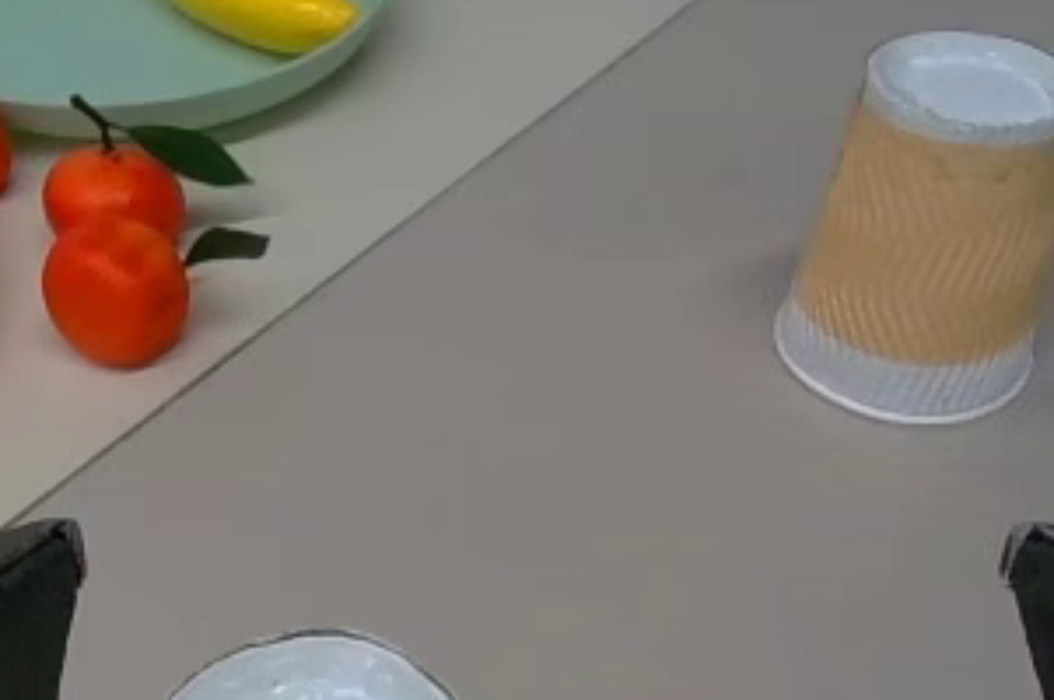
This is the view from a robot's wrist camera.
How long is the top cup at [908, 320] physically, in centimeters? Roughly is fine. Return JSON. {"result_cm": 10}
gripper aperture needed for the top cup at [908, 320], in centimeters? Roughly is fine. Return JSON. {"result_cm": 6}
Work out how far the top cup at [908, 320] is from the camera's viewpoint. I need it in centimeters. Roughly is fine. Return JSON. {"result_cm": 36}
